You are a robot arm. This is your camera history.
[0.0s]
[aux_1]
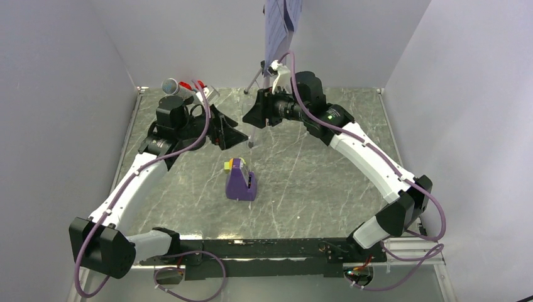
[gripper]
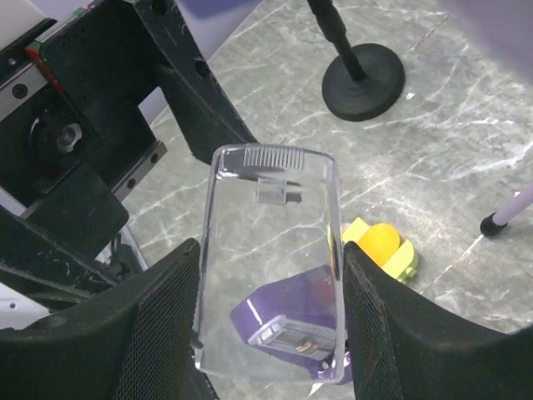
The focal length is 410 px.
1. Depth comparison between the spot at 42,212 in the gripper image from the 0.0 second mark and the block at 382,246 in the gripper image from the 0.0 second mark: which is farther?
As for the spot at 42,212 in the gripper image from the 0.0 second mark and the block at 382,246 in the gripper image from the 0.0 second mark, the farther away is the block at 382,246 in the gripper image from the 0.0 second mark.
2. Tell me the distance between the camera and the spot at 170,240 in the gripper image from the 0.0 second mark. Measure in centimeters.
The depth of the spot at 170,240 in the gripper image from the 0.0 second mark is 62.0 centimeters.
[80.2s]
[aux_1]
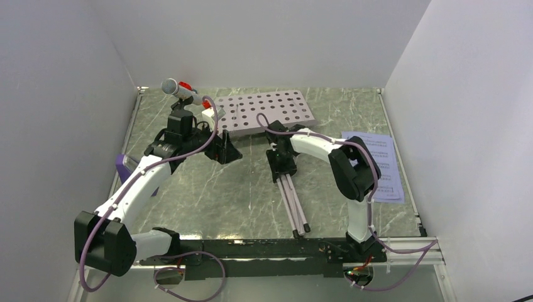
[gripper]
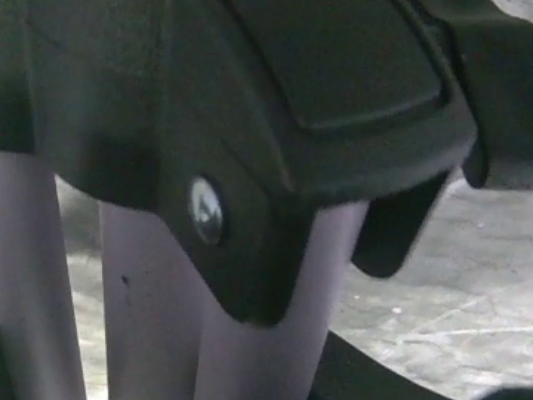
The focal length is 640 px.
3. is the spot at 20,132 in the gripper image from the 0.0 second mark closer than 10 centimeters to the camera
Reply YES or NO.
NO
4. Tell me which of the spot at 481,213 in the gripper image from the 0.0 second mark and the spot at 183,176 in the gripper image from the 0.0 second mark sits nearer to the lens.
The spot at 481,213 in the gripper image from the 0.0 second mark and the spot at 183,176 in the gripper image from the 0.0 second mark differ in depth, and the closer of them is the spot at 481,213 in the gripper image from the 0.0 second mark.
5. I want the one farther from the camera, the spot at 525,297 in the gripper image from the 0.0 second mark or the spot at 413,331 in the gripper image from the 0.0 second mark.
Of the spot at 525,297 in the gripper image from the 0.0 second mark and the spot at 413,331 in the gripper image from the 0.0 second mark, the more distant from the viewpoint is the spot at 525,297 in the gripper image from the 0.0 second mark.
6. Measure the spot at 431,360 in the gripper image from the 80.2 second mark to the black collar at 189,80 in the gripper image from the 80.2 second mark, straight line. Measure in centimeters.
The segment joining the spot at 431,360 in the gripper image from the 80.2 second mark and the black collar at 189,80 in the gripper image from the 80.2 second mark has a length of 13.8 centimeters.
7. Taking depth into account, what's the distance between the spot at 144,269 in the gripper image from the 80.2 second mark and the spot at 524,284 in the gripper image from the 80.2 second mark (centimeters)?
Straight-line distance, the spot at 144,269 in the gripper image from the 80.2 second mark to the spot at 524,284 in the gripper image from the 80.2 second mark: 10.2 centimeters.
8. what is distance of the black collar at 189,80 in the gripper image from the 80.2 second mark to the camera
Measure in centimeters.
The depth of the black collar at 189,80 in the gripper image from the 80.2 second mark is 5.7 centimeters.
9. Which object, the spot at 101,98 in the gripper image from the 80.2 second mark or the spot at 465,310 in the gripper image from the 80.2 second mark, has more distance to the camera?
Depth comparison of the spot at 101,98 in the gripper image from the 80.2 second mark and the spot at 465,310 in the gripper image from the 80.2 second mark: the farther is the spot at 465,310 in the gripper image from the 80.2 second mark.
